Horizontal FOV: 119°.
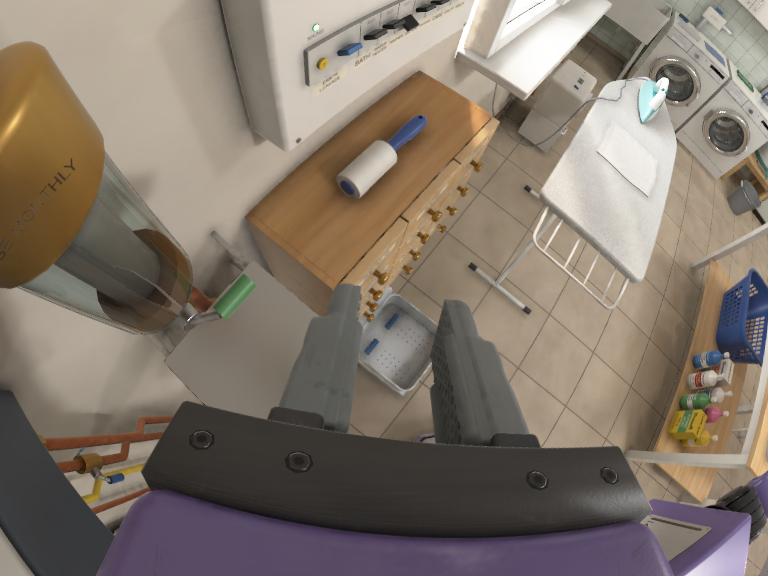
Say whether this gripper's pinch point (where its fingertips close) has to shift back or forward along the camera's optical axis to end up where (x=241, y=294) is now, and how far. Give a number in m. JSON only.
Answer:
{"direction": "forward", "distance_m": 0.110}

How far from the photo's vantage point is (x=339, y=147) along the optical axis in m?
0.638

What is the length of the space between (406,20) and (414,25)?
0.013m

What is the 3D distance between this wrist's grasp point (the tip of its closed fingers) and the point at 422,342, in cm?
144.3

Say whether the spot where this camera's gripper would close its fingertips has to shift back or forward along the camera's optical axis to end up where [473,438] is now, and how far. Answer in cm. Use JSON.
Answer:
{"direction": "back", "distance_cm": 7.1}

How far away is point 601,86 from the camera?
241.0 cm

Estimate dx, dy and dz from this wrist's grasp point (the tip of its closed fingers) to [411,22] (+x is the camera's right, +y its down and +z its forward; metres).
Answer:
(0.030, -0.357, 0.238)

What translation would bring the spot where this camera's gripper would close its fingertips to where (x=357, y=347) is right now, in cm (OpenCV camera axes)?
(-1.4, 0.4, -4.4)

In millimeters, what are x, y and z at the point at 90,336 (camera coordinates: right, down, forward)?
(-405, 67, 394)

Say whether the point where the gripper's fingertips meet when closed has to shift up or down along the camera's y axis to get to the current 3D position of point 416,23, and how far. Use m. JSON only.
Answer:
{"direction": "up", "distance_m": 0.359}

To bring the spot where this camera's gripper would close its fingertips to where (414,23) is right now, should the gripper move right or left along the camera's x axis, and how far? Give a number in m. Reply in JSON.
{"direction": "right", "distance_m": 0.034}

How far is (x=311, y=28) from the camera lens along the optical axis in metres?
0.294

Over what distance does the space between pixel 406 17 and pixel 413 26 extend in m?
0.016

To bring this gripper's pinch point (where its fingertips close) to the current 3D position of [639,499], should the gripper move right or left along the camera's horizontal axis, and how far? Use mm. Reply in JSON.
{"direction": "right", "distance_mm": 45}

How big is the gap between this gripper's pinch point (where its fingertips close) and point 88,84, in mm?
315

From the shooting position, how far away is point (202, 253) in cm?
54.0

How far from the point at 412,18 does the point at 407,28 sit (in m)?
0.021

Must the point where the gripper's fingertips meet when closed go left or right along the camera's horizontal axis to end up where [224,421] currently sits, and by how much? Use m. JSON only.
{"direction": "left", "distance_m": 0.035}

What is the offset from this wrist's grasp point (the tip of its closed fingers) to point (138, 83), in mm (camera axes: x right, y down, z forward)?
(-231, -201, 96)

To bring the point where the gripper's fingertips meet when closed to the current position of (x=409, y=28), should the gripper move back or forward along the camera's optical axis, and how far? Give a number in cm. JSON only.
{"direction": "forward", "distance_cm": 23.7}
